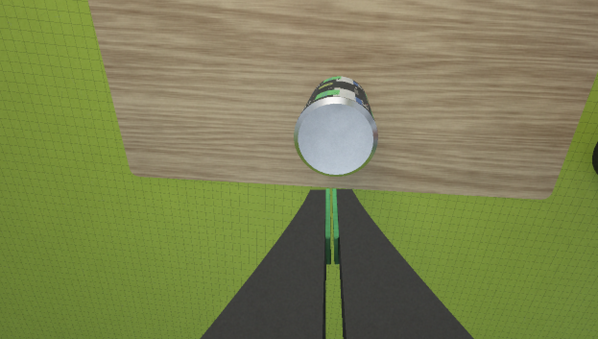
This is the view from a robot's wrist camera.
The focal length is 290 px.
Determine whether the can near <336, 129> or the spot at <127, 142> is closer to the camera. The nearer to the camera, of the can near <336, 129> and the spot at <127, 142>, is the can near <336, 129>.
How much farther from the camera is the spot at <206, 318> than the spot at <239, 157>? The distance from the camera to the spot at <206, 318> exceeds that to the spot at <239, 157> by 140mm.
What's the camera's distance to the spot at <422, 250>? The distance from the camera to the spot at <422, 250> is 400mm.
